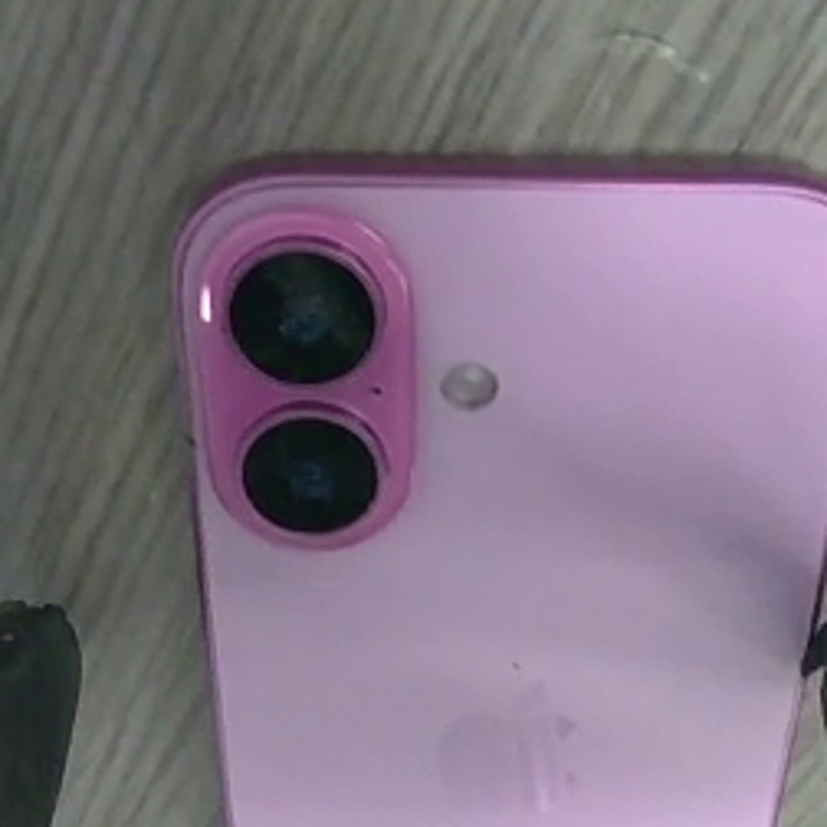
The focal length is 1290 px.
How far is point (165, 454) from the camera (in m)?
0.143
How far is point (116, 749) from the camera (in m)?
0.166
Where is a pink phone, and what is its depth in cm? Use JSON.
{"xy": [526, 424], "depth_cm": 13.7}
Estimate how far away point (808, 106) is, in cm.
12.5
